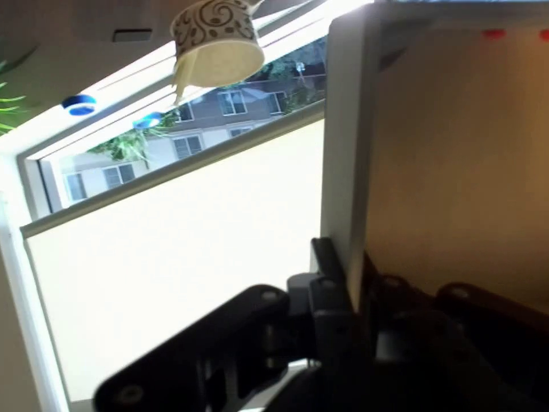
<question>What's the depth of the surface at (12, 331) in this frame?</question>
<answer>108.8 cm</answer>
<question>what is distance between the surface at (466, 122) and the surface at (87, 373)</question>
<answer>110.5 cm</answer>
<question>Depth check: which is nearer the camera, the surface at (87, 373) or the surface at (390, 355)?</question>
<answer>the surface at (390, 355)</answer>
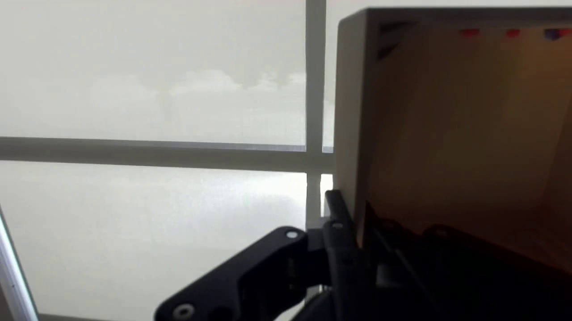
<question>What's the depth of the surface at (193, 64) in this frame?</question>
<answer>75.8 cm</answer>
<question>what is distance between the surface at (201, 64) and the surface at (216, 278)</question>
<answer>73.2 cm</answer>
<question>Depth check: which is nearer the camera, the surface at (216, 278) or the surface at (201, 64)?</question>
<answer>the surface at (216, 278)</answer>
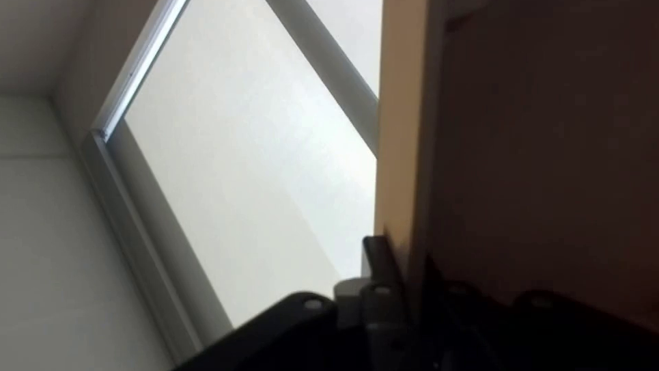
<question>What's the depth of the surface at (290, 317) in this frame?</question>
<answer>11.3 cm</answer>
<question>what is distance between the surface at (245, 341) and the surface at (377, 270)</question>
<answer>5.1 cm</answer>
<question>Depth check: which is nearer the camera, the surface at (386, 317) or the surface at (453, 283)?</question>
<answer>the surface at (386, 317)</answer>
